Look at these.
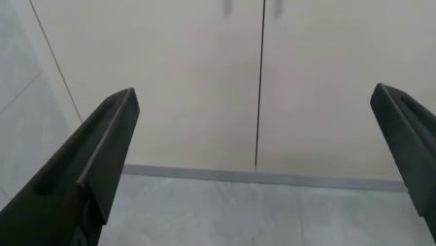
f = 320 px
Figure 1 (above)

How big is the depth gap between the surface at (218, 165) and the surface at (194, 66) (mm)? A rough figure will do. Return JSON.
{"value_mm": 181}

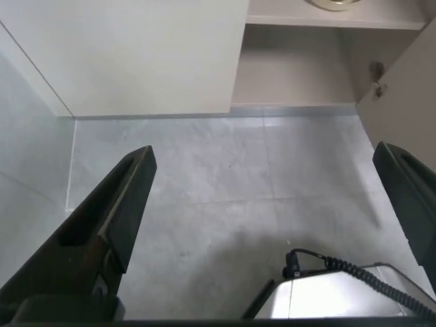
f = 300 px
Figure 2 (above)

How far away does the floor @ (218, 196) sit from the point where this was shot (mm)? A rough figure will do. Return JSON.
{"value_mm": 826}

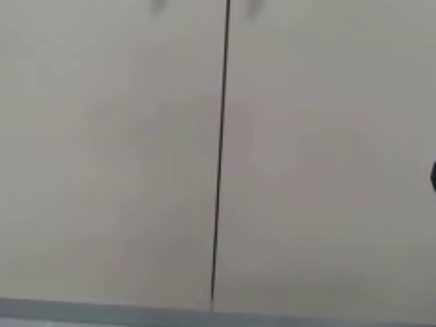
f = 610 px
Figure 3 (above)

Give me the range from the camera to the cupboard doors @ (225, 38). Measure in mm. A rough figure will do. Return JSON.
{"value_mm": 542}

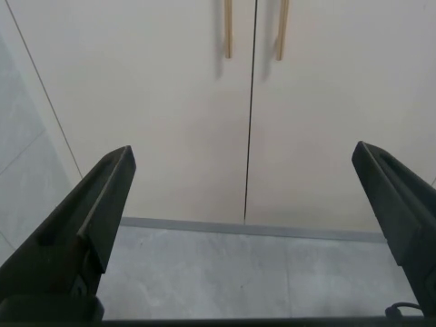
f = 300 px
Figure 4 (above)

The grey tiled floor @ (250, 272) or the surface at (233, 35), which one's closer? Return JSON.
{"value": "surface at (233, 35)"}

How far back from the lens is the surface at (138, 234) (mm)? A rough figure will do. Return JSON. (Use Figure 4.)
{"value_mm": 872}

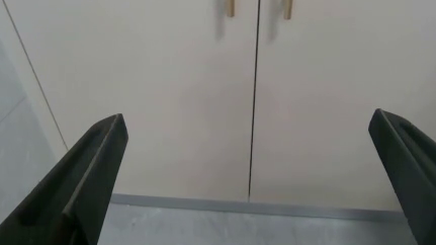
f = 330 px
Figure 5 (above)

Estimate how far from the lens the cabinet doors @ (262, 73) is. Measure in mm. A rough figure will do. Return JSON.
{"value_mm": 556}

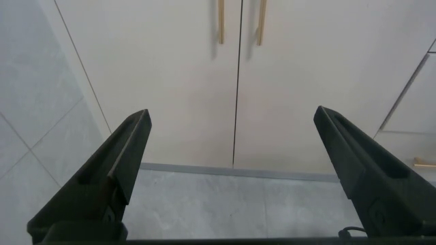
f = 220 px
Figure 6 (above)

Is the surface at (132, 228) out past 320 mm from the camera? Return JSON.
{"value": true}

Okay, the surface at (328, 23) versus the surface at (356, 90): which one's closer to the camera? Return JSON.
{"value": "surface at (328, 23)"}

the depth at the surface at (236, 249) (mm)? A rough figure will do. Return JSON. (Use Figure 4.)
{"value_mm": 829}

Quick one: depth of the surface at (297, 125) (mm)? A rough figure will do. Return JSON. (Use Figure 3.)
{"value_mm": 594}

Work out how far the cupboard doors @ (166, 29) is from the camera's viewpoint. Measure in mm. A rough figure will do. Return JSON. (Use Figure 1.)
{"value_mm": 545}

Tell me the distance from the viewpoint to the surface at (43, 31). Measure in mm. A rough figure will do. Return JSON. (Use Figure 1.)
{"value_mm": 576}

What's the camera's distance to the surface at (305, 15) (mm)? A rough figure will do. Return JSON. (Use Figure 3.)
{"value_mm": 529}

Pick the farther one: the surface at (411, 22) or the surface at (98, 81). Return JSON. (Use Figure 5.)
{"value": "surface at (98, 81)"}

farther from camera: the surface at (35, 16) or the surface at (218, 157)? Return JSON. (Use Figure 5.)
{"value": "surface at (218, 157)"}

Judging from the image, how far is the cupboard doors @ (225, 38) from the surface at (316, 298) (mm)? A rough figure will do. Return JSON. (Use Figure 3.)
{"value_mm": 363}

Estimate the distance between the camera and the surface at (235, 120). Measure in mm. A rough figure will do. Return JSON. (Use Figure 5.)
{"value_mm": 622}

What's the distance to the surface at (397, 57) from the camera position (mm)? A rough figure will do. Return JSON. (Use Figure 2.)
{"value_mm": 644}

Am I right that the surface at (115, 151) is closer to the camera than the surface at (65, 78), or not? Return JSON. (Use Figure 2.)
{"value": false}

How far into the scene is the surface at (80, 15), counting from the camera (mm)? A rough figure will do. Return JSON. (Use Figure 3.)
{"value_mm": 527}

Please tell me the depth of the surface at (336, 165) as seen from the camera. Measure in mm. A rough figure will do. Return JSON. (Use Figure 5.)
{"value_mm": 665}

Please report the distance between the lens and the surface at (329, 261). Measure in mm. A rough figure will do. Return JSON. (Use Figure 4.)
{"value_mm": 788}

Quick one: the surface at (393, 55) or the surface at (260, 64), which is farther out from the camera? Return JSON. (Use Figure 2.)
{"value": "surface at (260, 64)"}

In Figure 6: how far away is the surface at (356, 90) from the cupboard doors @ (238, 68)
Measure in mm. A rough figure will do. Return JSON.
{"value_mm": 303}

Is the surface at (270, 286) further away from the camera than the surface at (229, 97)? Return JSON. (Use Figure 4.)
{"value": true}

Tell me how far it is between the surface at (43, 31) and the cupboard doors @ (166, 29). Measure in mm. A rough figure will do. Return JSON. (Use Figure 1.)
{"value_mm": 231}

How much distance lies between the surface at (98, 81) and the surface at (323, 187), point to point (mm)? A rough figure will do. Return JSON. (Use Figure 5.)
{"value_mm": 512}

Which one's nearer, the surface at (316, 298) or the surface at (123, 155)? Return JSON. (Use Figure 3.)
{"value": "surface at (123, 155)"}

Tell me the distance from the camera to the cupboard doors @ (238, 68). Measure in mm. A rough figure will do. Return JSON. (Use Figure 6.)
{"value_mm": 532}

